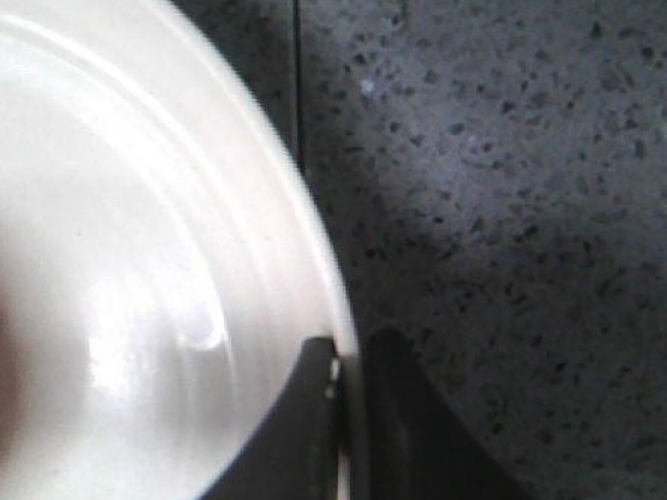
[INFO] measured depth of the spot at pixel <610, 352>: 14 centimeters.
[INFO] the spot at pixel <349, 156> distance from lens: 14 centimeters.
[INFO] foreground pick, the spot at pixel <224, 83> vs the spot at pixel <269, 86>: The spot at pixel <224, 83>.
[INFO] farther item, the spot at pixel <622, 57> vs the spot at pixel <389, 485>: The spot at pixel <622, 57>.
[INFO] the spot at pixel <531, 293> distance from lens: 14 centimeters.
